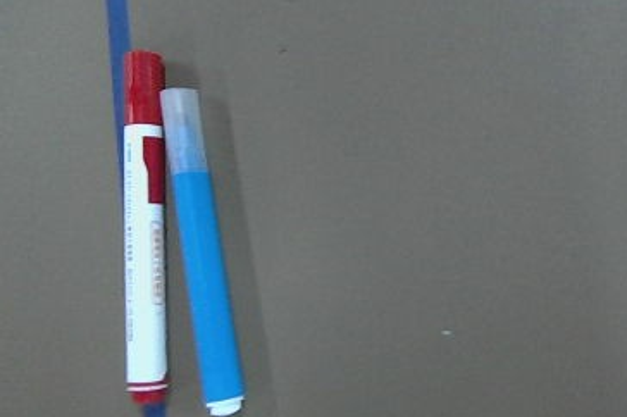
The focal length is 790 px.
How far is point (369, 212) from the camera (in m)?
0.32
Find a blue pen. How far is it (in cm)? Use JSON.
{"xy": [198, 233], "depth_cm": 31.9}
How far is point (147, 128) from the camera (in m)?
0.33
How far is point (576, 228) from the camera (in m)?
0.30
